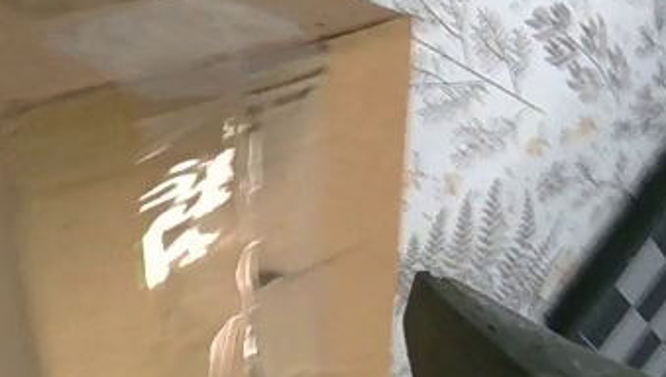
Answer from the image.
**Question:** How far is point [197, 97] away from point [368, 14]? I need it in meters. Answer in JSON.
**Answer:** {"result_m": 0.05}

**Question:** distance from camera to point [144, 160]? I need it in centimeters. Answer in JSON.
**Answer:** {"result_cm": 16}

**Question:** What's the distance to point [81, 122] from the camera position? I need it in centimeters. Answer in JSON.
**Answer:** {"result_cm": 15}

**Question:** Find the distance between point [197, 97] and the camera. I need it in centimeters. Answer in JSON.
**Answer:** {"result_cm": 16}

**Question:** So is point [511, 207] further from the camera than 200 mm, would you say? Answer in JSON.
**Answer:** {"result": true}

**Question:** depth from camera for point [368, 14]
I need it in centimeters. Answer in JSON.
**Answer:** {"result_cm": 19}

